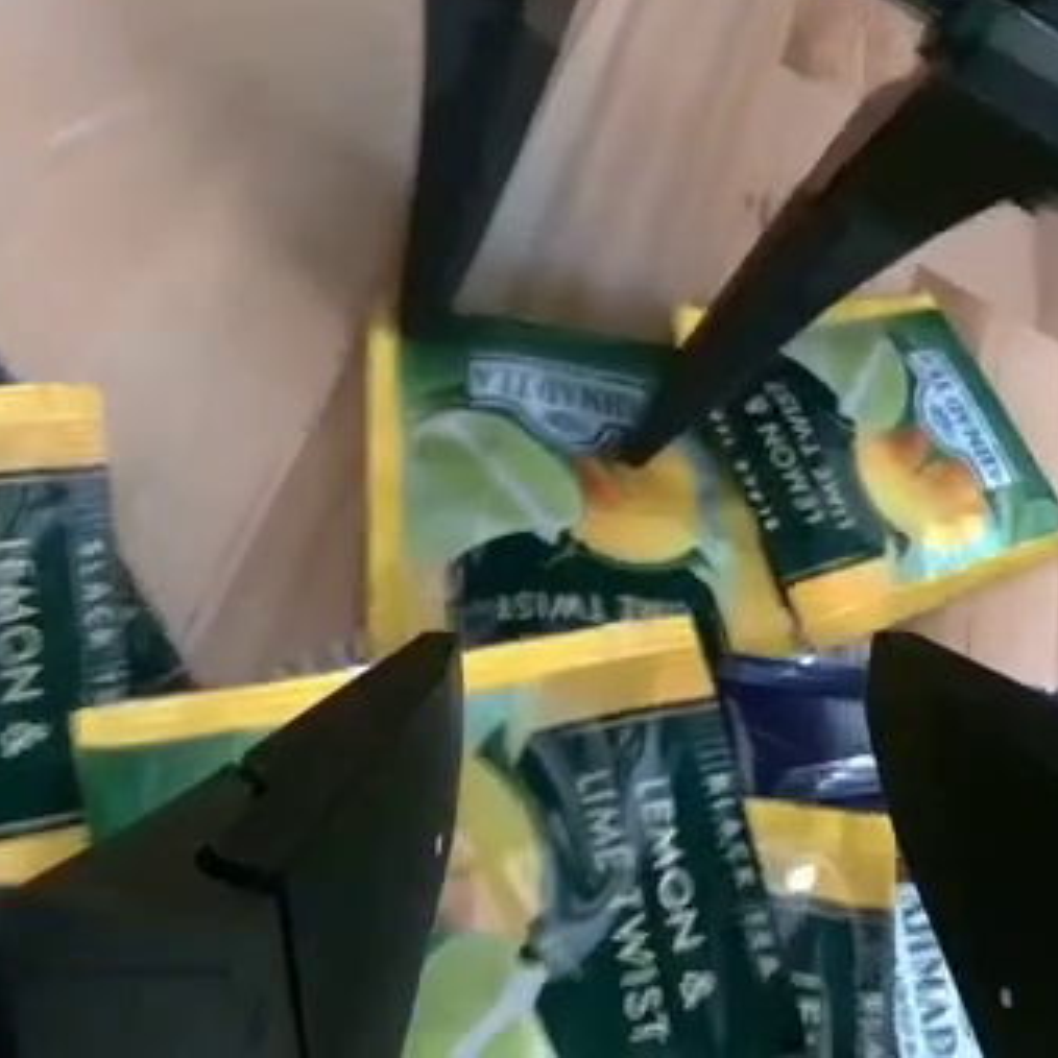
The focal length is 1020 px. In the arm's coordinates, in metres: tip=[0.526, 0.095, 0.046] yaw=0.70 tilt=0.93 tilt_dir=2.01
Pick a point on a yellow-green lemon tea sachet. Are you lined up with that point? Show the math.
Yellow-green lemon tea sachet: pixel (602, 943)
Going straight down, the gripper lands at: (591, 745)
Offset right in the image ≈ 0.003 m
Offset up in the image ≈ -0.023 m
Image right, in the arm's axes = (cos(yaw), sin(yaw)) = (cos(0.70), sin(0.70)) = (0.765, 0.644)
Image up, in the arm's axes = (-sin(yaw), cos(yaw)) = (-0.644, 0.765)
Move = offset right × image right + offset up × image up = 0.003 × (0.765, 0.644) + (-0.023) × (-0.644, 0.765) = (0.017, -0.016) m
Target = tip + move = (0.526, 0.095) + (0.017, -0.016) = (0.543, 0.079) m
Length of the move = √(0.017² + (-0.016)²) = 0.023 m
Lined up (within 0.02 m)? 0.023 ≥ 0.02, so no
